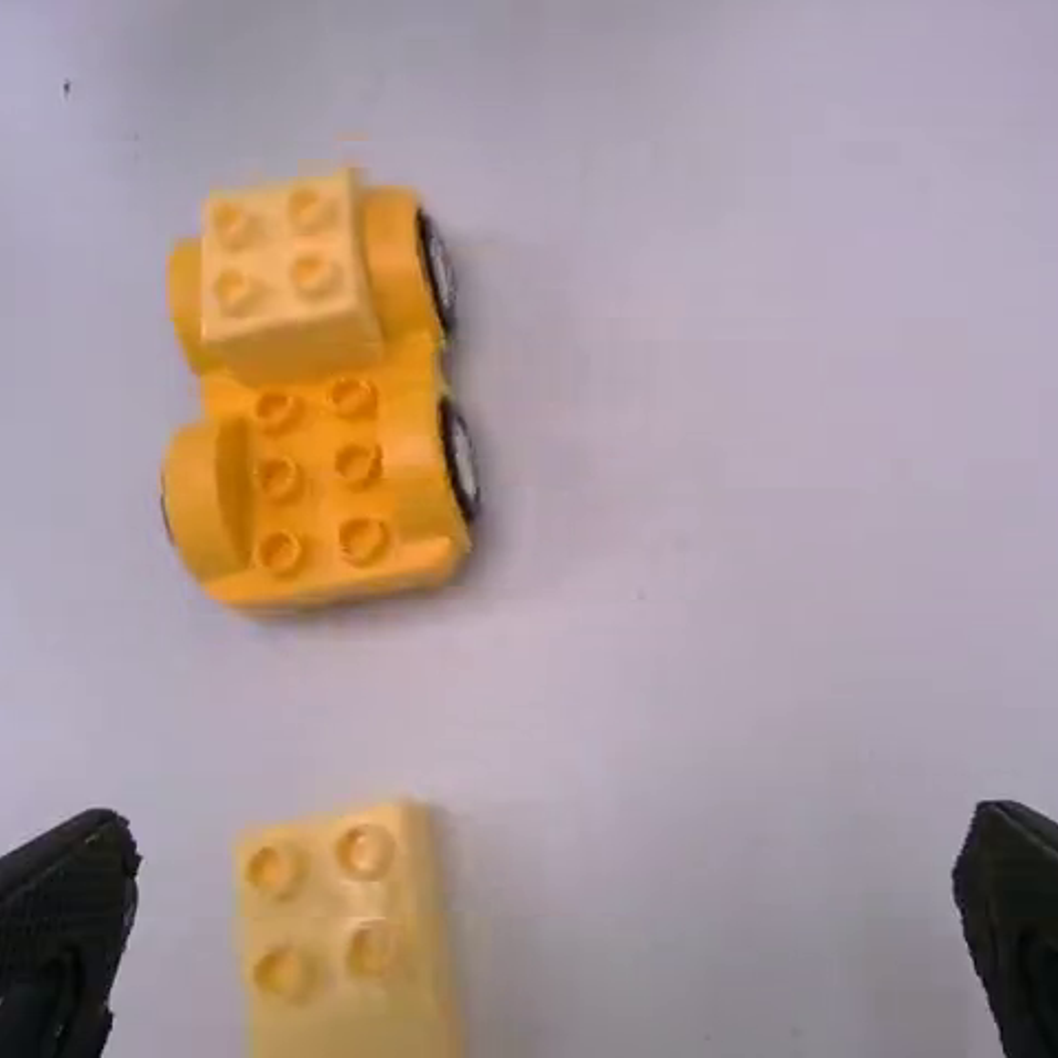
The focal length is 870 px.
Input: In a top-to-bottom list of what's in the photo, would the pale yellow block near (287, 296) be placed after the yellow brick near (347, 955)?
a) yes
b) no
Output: b) no
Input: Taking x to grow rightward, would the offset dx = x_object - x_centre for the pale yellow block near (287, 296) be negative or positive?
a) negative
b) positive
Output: a) negative
